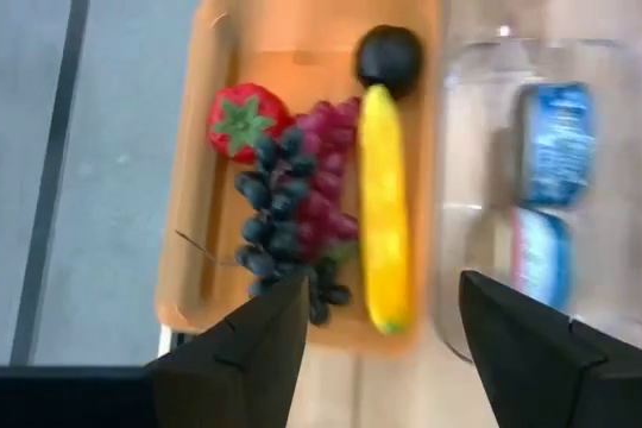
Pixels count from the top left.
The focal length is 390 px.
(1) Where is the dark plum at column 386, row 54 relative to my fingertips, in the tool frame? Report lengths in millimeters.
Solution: Right: 15mm, up: 72mm and forward: 209mm.
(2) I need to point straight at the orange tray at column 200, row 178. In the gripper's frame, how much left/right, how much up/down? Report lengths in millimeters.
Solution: Left: 132mm and down: 21mm.
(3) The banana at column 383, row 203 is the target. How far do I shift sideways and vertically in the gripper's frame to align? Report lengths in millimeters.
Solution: Right: 12mm and down: 31mm.
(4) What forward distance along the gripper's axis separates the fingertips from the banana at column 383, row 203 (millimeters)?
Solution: 169mm.
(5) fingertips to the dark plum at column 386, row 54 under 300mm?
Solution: Yes.
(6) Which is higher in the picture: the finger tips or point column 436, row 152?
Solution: Point column 436, row 152.
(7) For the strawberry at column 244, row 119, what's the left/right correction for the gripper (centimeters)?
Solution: Left: 9.0cm.
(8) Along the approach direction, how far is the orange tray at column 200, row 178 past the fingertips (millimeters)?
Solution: 203mm.
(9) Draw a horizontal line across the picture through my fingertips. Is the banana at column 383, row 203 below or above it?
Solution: Above.
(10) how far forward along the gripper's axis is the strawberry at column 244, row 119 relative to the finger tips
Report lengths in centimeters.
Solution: 19.4cm.
